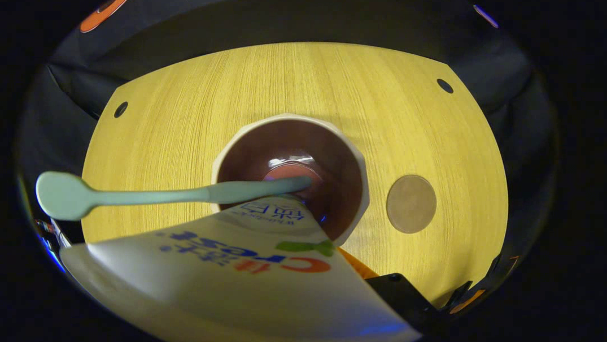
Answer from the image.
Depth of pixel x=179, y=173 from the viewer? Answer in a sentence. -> Seen from the camera, pixel x=179, y=173 lies at a depth of 12.2 in.
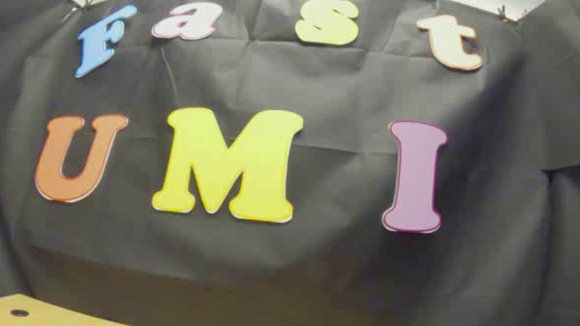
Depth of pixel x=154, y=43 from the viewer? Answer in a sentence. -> Seen from the camera, pixel x=154, y=43 lies at a depth of 36.9 in.
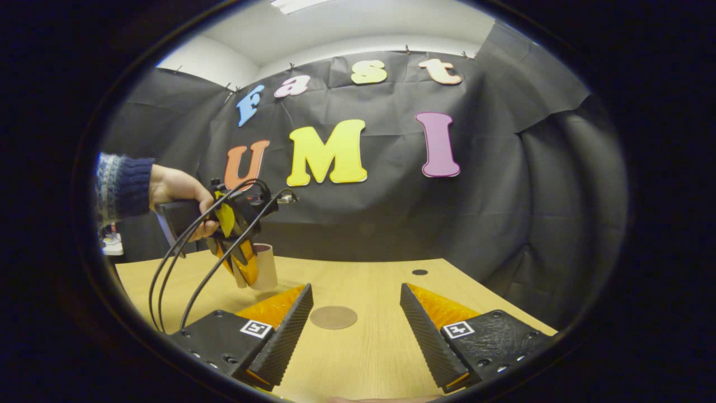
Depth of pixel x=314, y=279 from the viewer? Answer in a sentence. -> Seen from the camera, pixel x=314, y=279 lies at a depth of 20.1 in.
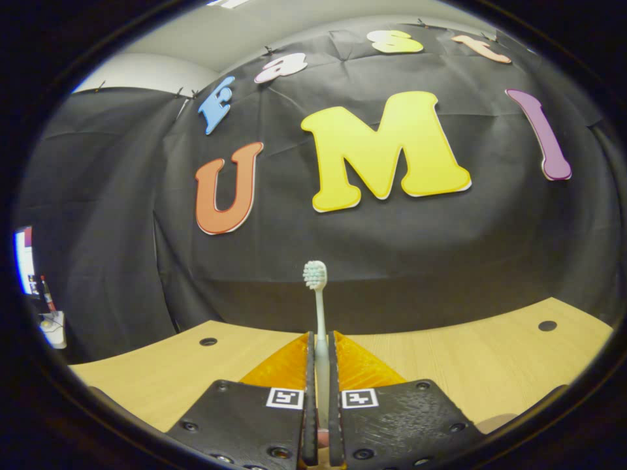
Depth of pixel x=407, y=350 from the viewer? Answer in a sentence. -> Seen from the camera, pixel x=407, y=350 lies at a depth of 13.8 in.
